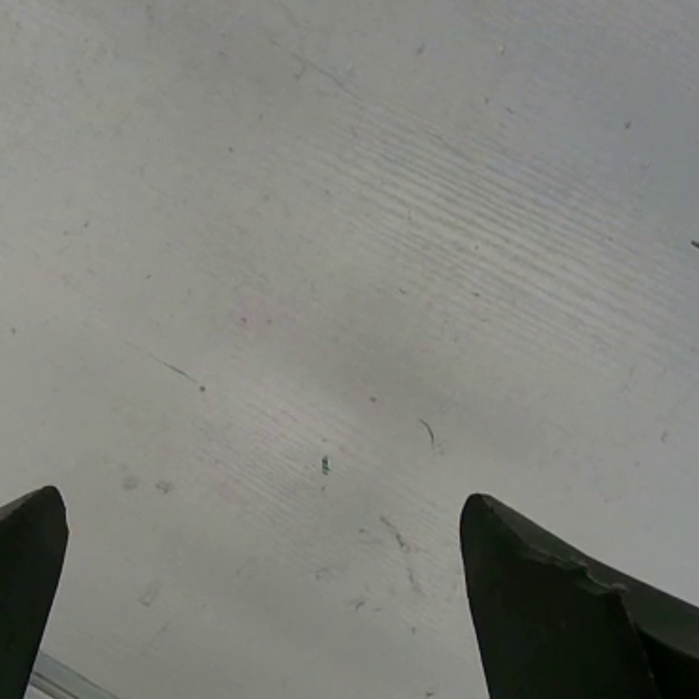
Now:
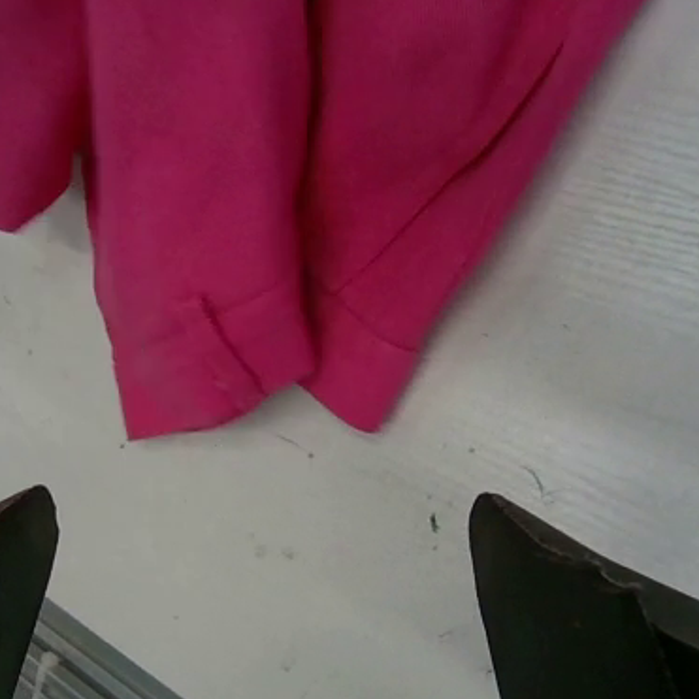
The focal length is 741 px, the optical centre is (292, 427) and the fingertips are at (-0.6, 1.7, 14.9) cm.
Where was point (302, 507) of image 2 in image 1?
[186, 440]
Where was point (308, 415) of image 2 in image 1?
[204, 349]
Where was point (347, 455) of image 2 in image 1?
[243, 391]
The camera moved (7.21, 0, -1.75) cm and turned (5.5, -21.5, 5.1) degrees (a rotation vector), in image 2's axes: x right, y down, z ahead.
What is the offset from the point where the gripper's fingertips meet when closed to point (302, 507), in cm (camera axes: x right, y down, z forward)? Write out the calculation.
Same point in image 1: (186, 440)
Lens distortion: small
Without the rotation = (186, 440) rotated by (-5.5, 21.5, -5.1) degrees = (473, 510)
Disparity in x = 473 - 302 = 171 px
Pixels from centre = 473 - 292 = 181 px
Depth = (focal length * move right - pixels from centre * move ahead) / disparity = (741 * 7.21 - 181 * (-1.75)) / 171 = (5342.61 - (-316.75)) / 171 = 5659.36 / 171 = 33.1 cm
Right of the camera = (x - centre x) * depth / focal length = (302 - 292) * 33.1 / 741 = 0.4 cm
Down from the camera = (y - centre y) * depth / focal length = (507 - 427) * 33.1 / 741 = 3.6 cm
Offset = (right, down, depth) - fingertips = (0.4, 3.6, 33.1) - (-0.6, 1.7, 14.9) = (1.0, 1.9, 18.2) cm
Would closing now pinch that exact spot? no
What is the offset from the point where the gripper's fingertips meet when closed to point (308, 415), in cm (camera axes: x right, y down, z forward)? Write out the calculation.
Same point in image 1: (204, 349)
Lens distortion: small
Without the rotation = (204, 349) rotated by (-5.5, 21.5, -5.1) degrees = (483, 416)
Disparity in x = 483 - 308 = 175 px
Pixels from centre = 483 - 292 = 191 px
Depth = (focal length * move right - pixels from centre * move ahead) / disparity = (741 * 7.21 - 191 * (-1.75)) / 175 = (5342.61 - (-334.25)) / 175 = 5676.86 / 175 = 32.4 cm
Right of the camera = (x - centre x) * depth / focal length = (308 - 292) * 32.4 / 741 = 0.7 cm
Down from the camera = (y - centre y) * depth / focal length = (415 - 427) * 32.4 / 741 = -0.5 cm
Offset = (right, down, depth) - fingertips = (0.7, -0.5, 32.4) - (-0.6, 1.7, 14.9) = (1.3, -2.2, 17.5) cm
Would closing now pinch that exact spot? no
